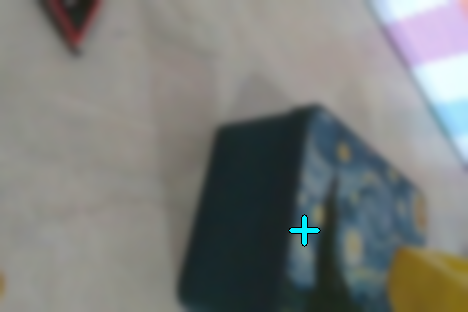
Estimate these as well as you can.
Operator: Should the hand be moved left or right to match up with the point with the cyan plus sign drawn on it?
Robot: Right, I think.
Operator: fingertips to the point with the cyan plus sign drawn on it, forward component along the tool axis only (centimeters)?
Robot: Approximately 8.3cm.
